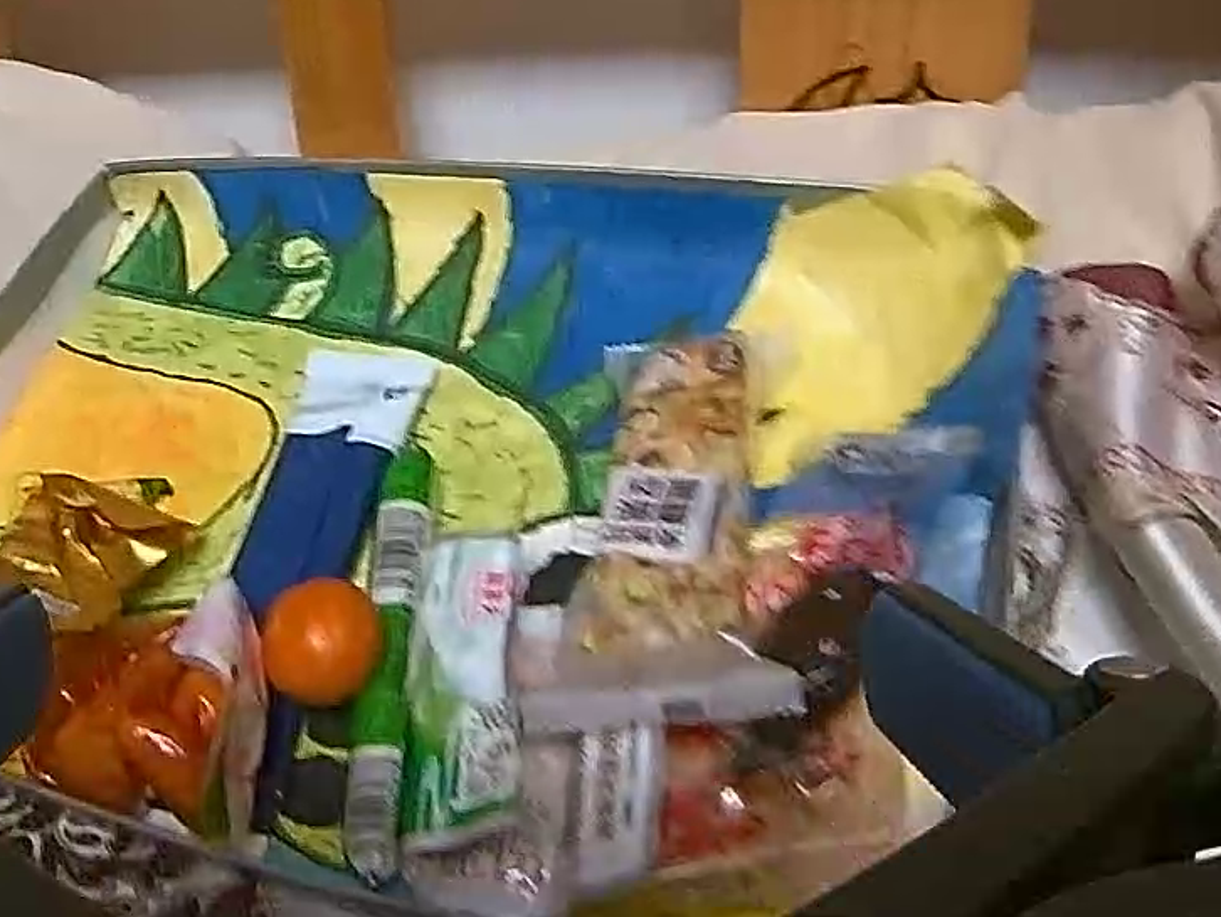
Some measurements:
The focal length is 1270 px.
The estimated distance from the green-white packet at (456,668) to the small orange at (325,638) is 4 centimetres.
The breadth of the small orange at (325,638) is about 3 centimetres.
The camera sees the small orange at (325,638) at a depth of 32 centimetres.
